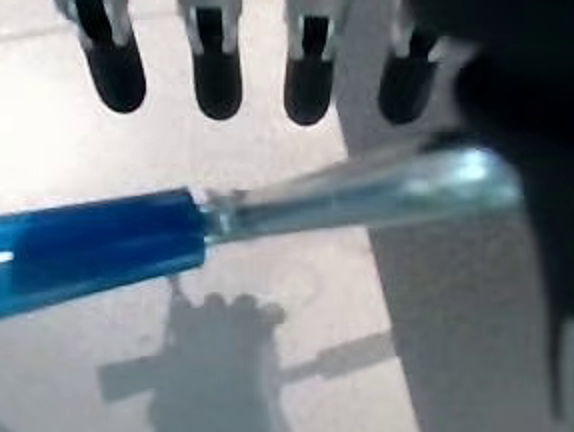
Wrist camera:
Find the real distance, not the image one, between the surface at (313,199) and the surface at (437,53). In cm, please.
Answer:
Measured point to point, the surface at (313,199) and the surface at (437,53) are 6.1 cm apart.
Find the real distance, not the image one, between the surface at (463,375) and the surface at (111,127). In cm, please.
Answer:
Measured point to point, the surface at (463,375) and the surface at (111,127) are 35.2 cm apart.
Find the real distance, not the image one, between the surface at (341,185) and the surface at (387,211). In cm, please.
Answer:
Measured point to point, the surface at (341,185) and the surface at (387,211) are 1.2 cm apart.
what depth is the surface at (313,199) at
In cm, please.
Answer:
In this image, the depth of the surface at (313,199) is roughly 15.1 cm.
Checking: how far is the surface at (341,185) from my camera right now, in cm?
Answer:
In camera coordinates, the surface at (341,185) has a depth of 14.9 cm.
